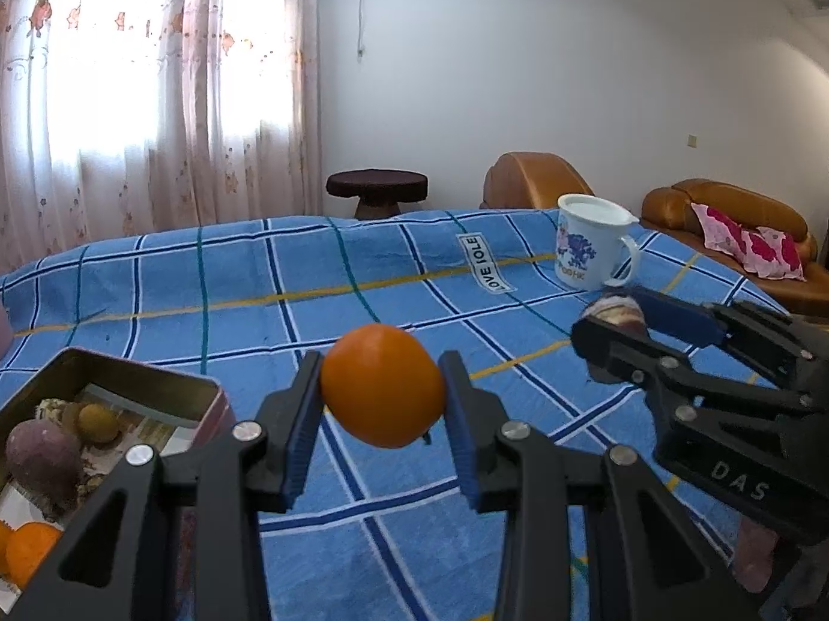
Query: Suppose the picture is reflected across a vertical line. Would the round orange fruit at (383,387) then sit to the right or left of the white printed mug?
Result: Right
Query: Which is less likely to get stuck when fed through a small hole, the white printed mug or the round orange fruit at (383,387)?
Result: The round orange fruit
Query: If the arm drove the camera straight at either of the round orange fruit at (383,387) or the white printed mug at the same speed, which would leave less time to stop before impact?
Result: The round orange fruit
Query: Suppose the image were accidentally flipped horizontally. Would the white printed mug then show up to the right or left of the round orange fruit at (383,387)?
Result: Left
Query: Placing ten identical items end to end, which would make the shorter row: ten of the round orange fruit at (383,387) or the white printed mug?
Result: The round orange fruit
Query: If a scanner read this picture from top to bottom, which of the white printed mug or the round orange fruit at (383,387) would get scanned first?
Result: The white printed mug
